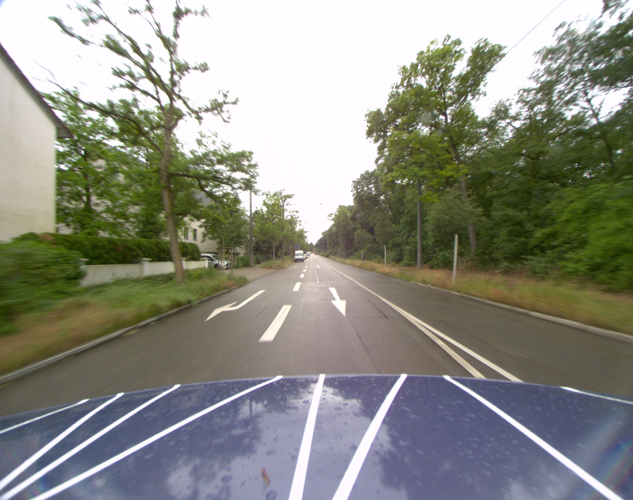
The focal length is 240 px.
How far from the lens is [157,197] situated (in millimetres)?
9552

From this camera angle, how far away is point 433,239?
902 inches

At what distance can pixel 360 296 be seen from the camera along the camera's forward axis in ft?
30.5

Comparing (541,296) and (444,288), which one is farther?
(444,288)

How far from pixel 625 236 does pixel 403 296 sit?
8033 millimetres

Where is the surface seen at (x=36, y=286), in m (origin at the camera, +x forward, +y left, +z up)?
(4.79, 5.38, -0.70)

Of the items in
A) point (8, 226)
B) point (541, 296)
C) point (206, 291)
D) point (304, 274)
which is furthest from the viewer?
point (304, 274)

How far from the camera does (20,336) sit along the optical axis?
13.9 feet

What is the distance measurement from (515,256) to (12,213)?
28.4 metres

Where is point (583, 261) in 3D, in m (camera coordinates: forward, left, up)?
(9.22, -10.52, -0.47)

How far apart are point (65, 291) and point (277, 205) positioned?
24.2 meters

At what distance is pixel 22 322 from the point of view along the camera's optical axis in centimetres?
444

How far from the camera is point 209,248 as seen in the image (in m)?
33.9

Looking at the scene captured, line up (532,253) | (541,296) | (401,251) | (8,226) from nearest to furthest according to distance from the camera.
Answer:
(541,296) → (8,226) → (532,253) → (401,251)

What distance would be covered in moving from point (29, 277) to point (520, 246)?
1958 centimetres

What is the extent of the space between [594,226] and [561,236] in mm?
1767

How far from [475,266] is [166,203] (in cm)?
1934

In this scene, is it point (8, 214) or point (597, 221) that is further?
point (8, 214)

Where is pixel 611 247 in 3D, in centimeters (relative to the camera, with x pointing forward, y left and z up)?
(848, -1071, 10)

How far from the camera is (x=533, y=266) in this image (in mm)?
12472

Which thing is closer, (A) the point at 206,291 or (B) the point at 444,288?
(A) the point at 206,291

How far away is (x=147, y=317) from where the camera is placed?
19.6 ft

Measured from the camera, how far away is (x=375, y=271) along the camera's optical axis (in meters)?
21.7
